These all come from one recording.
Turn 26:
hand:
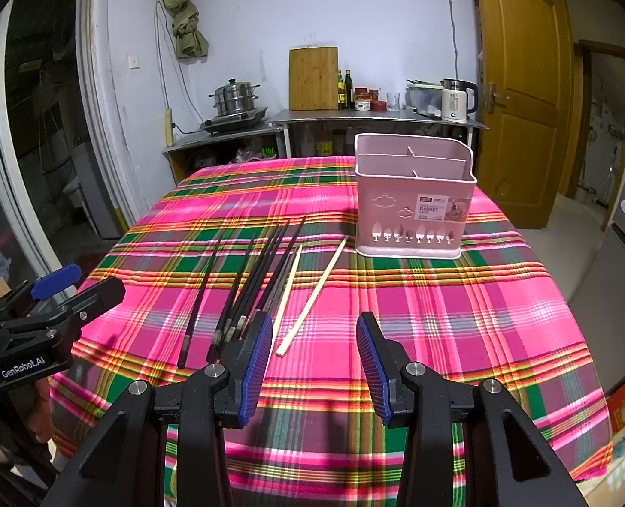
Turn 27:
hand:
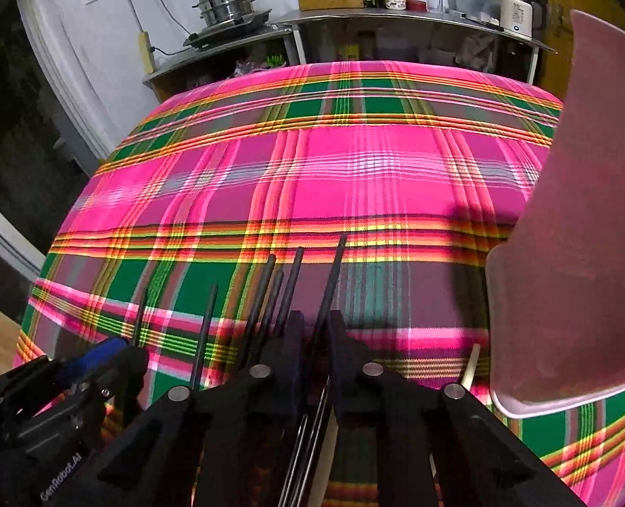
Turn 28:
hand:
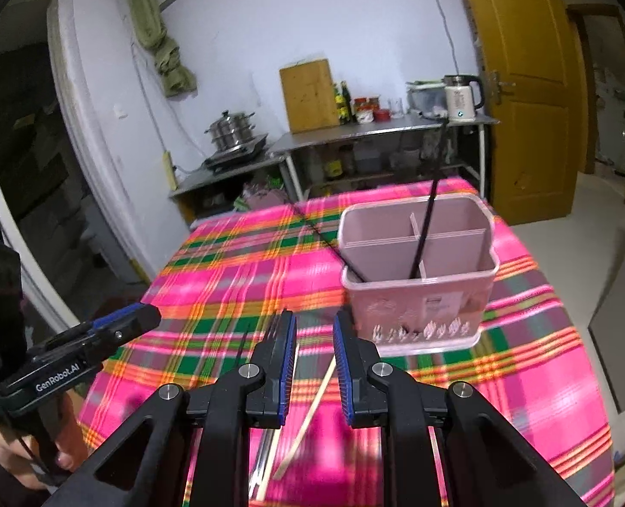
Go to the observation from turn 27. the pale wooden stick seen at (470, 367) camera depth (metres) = 0.1
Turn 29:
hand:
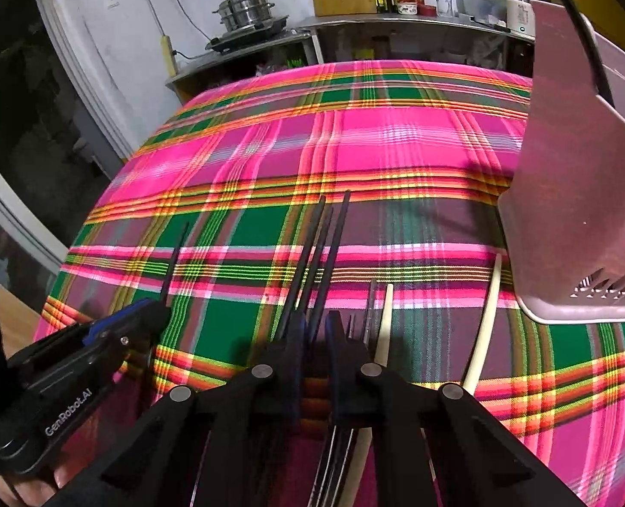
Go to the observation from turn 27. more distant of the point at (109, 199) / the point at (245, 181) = point at (109, 199)
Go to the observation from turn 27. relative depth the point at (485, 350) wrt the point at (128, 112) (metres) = -0.8
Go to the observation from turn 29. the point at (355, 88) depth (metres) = 0.3
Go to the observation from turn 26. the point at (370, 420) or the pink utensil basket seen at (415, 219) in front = point at (370, 420)
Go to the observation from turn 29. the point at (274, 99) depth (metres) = 0.3
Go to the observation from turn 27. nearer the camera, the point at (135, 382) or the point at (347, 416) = point at (347, 416)
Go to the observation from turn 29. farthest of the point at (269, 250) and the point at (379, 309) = point at (269, 250)
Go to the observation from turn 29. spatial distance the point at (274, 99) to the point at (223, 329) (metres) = 0.3
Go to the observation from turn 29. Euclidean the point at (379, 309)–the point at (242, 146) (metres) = 0.2
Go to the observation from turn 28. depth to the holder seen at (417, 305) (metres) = 0.2
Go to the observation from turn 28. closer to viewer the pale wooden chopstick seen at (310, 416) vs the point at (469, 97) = pale wooden chopstick seen at (310, 416)
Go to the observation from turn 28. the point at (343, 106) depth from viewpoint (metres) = 1.4
